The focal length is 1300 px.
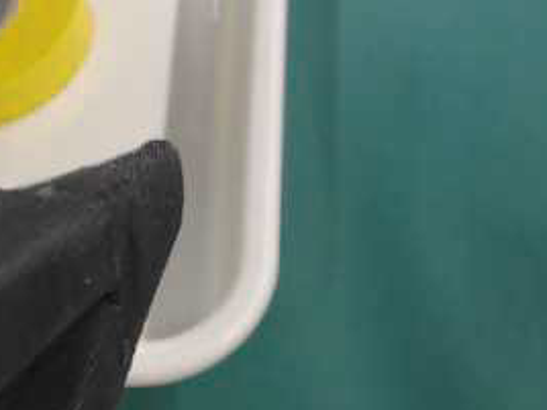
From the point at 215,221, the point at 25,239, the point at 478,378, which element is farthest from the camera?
the point at 215,221

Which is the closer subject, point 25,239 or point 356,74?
point 25,239

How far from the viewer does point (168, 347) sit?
32.7 cm

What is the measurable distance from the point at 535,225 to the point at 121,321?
25.1 cm

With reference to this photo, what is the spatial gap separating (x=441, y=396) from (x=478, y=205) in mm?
61

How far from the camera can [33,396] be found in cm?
13.8

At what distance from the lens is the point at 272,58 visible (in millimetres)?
368

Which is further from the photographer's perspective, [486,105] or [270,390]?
[486,105]

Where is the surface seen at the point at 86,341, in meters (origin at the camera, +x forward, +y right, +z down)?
(0.143, -0.020, 0.015)

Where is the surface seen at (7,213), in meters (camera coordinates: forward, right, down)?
(0.130, -0.026, 0.001)

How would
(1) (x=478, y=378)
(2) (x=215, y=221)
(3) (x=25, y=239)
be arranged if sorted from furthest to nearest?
(2) (x=215, y=221), (1) (x=478, y=378), (3) (x=25, y=239)

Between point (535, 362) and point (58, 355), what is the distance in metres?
0.239

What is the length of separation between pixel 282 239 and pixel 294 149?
0.103 ft

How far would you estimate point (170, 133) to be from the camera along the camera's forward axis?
408mm

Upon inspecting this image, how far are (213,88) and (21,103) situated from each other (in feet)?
0.195

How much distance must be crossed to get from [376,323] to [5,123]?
0.443 ft

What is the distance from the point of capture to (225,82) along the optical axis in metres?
0.404

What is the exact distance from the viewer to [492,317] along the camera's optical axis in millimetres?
367

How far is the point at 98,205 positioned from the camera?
0.135 m

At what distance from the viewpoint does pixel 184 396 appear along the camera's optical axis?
0.365 meters

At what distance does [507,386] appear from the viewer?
0.357 m

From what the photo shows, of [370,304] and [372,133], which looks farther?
[372,133]

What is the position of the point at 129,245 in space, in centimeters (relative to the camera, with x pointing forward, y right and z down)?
(14.8, -1.6, 0.5)
